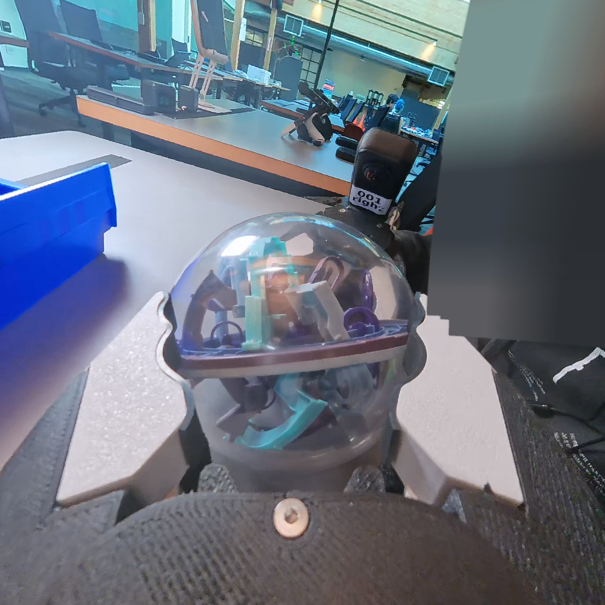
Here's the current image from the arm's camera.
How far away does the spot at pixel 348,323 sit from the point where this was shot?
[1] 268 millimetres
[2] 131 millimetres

[2] 131 millimetres

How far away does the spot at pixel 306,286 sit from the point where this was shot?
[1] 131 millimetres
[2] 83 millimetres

[1] 131 millimetres

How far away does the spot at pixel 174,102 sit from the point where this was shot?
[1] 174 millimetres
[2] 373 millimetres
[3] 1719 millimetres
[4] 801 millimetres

[4] 801 millimetres

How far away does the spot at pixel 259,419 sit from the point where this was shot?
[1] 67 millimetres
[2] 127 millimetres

[2] 127 millimetres

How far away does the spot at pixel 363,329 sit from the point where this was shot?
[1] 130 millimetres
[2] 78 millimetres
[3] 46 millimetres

[1] 130 millimetres

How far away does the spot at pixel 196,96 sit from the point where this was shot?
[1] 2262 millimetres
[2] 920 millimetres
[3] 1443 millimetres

[2] 920 millimetres

